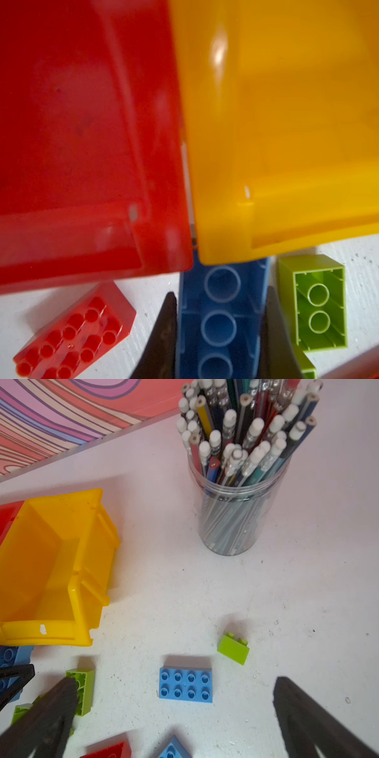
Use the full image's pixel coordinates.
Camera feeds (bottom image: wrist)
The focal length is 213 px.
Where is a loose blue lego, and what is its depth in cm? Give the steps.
Pixel: (185, 684)
Edges: (159, 682), (212, 685)
Apparent size = sqrt((212 - 159)^2 + (685 - 682)^2) = 53 px
Real size: about 6.4 cm
Distance = focal length * real size / apparent size = 213 * 6.4 / 53 = 25.7 cm
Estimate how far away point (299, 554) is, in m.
0.281
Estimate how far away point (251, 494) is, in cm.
16.8
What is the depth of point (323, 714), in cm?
6.9
